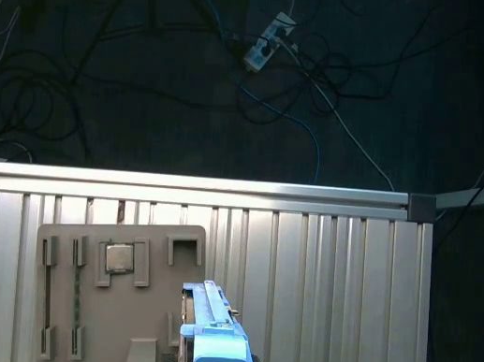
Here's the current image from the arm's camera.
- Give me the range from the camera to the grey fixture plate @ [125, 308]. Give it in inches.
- ~18.1 in
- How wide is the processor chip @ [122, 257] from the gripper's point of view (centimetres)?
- ~3.3 cm
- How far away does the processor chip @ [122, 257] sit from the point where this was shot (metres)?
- ~0.453 m
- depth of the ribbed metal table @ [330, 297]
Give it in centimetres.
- ~48.5 cm
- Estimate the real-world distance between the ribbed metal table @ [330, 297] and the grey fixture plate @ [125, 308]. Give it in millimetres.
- ~266 mm
